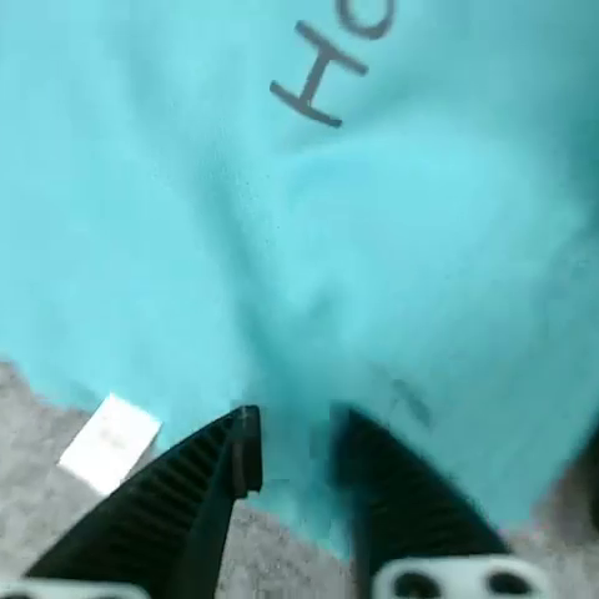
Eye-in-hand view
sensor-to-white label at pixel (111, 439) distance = 149 millimetres.
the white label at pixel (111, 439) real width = 17 millimetres.
